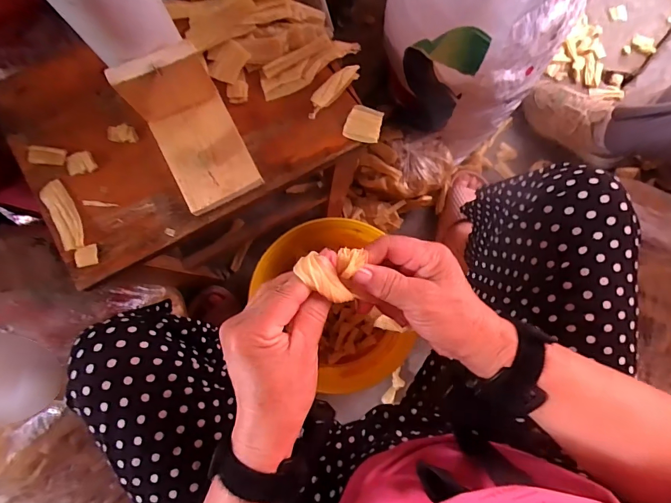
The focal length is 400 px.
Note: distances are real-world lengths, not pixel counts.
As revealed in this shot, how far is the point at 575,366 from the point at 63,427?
1.810 ft

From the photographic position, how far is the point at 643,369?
24.15 inches

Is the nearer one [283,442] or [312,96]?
[283,442]

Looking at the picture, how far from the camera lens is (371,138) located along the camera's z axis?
0.412 metres

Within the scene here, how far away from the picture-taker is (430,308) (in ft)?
0.911

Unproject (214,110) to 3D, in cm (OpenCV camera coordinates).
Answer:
(-12.4, -14.4, 40.6)

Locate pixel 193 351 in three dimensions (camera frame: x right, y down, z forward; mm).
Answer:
(-152, 107, 425)

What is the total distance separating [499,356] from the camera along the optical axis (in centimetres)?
28.3

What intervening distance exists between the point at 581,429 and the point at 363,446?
226 millimetres

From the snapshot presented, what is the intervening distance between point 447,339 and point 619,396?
122 millimetres

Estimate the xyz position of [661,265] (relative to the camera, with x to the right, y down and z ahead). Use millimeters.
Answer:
(497, 21, 608)

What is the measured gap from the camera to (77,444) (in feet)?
1.651

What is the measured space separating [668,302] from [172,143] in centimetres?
71.8

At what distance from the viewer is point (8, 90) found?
428 millimetres

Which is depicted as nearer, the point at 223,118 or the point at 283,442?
the point at 283,442

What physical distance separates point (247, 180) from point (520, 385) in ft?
0.979

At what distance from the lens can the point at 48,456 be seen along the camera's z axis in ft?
1.595

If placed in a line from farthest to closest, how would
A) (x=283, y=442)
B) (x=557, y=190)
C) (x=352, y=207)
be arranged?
(x=352, y=207)
(x=557, y=190)
(x=283, y=442)

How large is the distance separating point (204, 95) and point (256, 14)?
0.106 meters

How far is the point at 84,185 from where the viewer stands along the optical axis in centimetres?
41.0

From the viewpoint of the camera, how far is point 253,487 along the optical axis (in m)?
0.258

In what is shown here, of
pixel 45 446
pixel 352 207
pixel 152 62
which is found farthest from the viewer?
pixel 352 207
